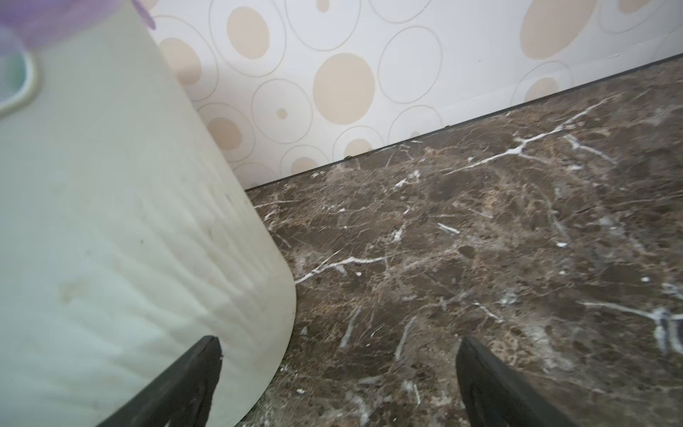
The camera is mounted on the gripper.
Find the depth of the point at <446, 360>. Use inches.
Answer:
Approximately 8.0 inches.
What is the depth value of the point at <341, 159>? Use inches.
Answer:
Approximately 18.8 inches.
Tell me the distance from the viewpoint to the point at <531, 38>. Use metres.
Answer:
Looks like 0.374 metres.
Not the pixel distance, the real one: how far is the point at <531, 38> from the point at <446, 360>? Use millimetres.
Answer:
Approximately 462 millimetres.
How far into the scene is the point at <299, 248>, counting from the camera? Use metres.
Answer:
Depth: 0.333 metres.
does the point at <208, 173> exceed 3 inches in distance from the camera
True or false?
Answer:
True.
